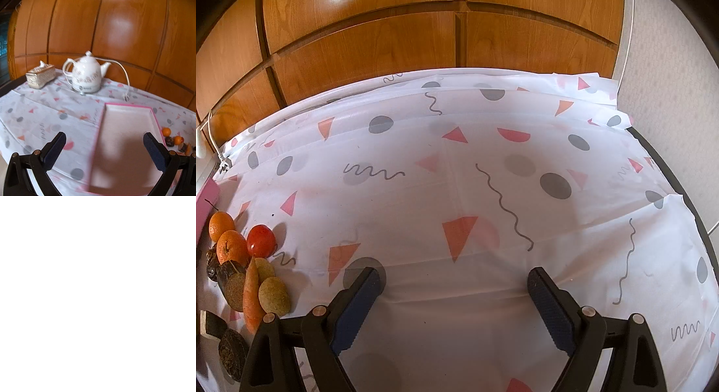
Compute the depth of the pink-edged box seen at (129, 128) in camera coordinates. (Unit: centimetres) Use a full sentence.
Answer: The camera is separated from the pink-edged box seen at (129, 128) by 28.4 cm.
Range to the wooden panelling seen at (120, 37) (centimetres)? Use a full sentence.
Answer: From the lens, the wooden panelling seen at (120, 37) is about 42.0 cm away.
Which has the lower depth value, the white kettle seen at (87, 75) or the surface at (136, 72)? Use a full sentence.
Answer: Of the white kettle seen at (87, 75) and the surface at (136, 72), the shallower in depth is the white kettle seen at (87, 75).
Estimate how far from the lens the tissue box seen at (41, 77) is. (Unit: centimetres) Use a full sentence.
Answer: Relative to the camera, the tissue box seen at (41, 77) sits at a depth of 43.0 cm.
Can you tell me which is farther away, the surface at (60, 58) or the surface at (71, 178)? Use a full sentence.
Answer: Between the surface at (60, 58) and the surface at (71, 178), the object deeper in the scene is the surface at (60, 58).
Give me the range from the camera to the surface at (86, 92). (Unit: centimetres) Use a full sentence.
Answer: The distance from the camera to the surface at (86, 92) comes out to 44.6 cm.
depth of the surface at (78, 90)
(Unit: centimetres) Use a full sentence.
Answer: The surface at (78, 90) sits 44.0 cm from the camera.
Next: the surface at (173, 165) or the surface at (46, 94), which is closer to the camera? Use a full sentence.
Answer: When the surface at (173, 165) and the surface at (46, 94) are compared by distance to the camera, the closer is the surface at (173, 165).
